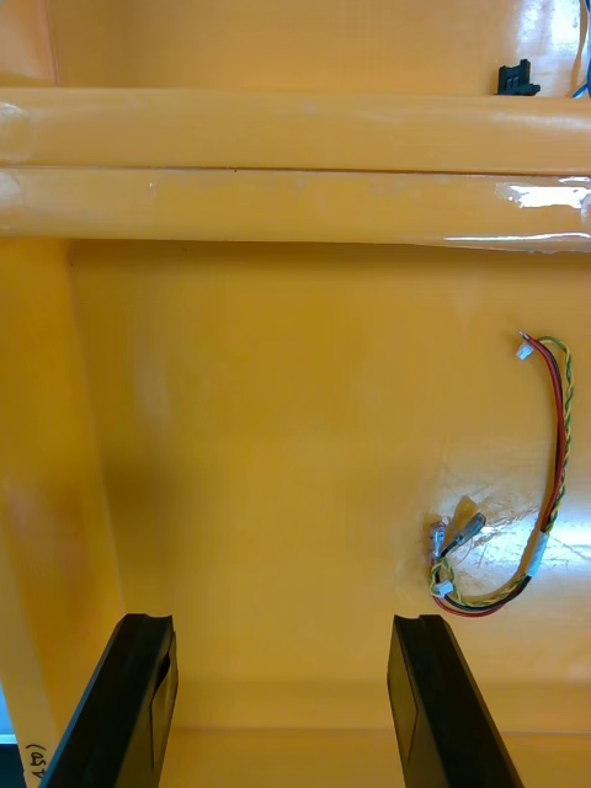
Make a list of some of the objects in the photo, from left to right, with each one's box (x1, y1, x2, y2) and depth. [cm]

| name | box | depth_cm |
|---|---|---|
| multicolored wire harness | [430, 332, 574, 617] | 18.9 |
| black plastic clip | [497, 59, 541, 96] | 15.2 |

